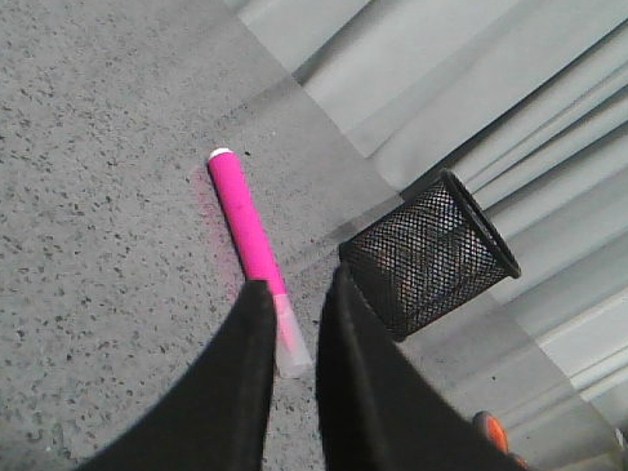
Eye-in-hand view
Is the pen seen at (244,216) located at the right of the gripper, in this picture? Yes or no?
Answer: no
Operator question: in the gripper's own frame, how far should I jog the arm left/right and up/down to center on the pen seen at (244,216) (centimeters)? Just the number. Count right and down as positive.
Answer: (-2.7, 7.6)
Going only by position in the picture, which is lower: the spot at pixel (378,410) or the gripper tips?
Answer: the spot at pixel (378,410)
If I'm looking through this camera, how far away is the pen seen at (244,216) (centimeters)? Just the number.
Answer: 32.4
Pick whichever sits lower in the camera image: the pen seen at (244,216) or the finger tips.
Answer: the finger tips
